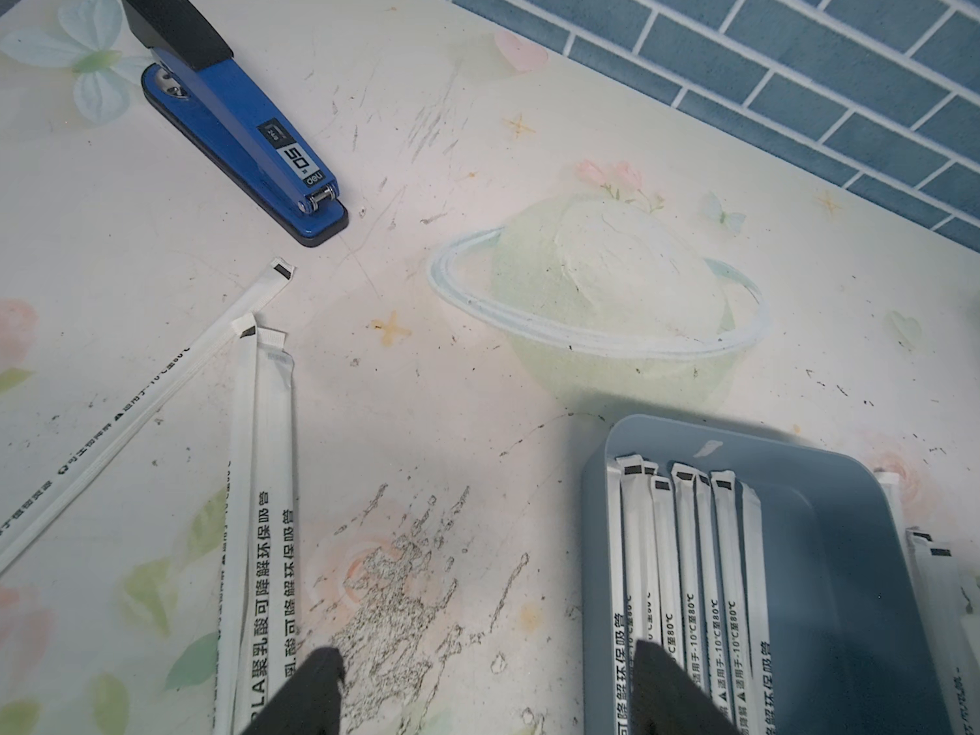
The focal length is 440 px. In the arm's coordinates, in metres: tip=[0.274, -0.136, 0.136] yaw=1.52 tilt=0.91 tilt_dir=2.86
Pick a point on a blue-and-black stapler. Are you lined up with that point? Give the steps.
Blue-and-black stapler: at (196, 85)
Where the gripper would land if lowered straight down: (407, 626)
Offset right in the image ≈ -0.138 m
Offset up in the image ≈ 0.256 m
Image right, in the arm's axes = (cos(yaw), sin(yaw)) = (cos(1.52), sin(1.52)) = (0.051, 0.999)
Image up, in the arm's axes = (-sin(yaw), cos(yaw)) = (-0.999, 0.051)
Move = offset right × image right + offset up × image up = -0.138 × (0.051, 0.999) + 0.256 × (-0.999, 0.051) = (-0.263, -0.125) m
Goal = tip + move = (0.274, -0.136) + (-0.263, -0.125) = (0.011, -0.261) m
Length of the move = √((-0.263)² + (-0.125)²) = 0.291 m
Lined up (within 0.02 m)? 0.291 ≥ 0.02, so no
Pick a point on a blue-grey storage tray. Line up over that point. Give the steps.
Blue-grey storage tray: at (857, 698)
Where the gripper would land if lowered straight down: (407, 626)
Offset right in the image ≈ 0.255 m
Offset up in the image ≈ -0.039 m
Image right, in the arm's axes = (cos(yaw), sin(yaw)) = (cos(1.52), sin(1.52)) = (0.051, 0.999)
Image up, in the arm's axes = (-sin(yaw), cos(yaw)) = (-0.999, 0.051)
Move = offset right × image right + offset up × image up = 0.255 × (0.051, 0.999) + (-0.039) × (-0.999, 0.051) = (0.052, 0.253) m
Goal = tip + move = (0.274, -0.136) + (0.052, 0.253) = (0.326, 0.117) m
Length of the move = √(0.052² + 0.253²) = 0.258 m
Lined up already (within 0.02 m)? 0.258 ≥ 0.02, so no
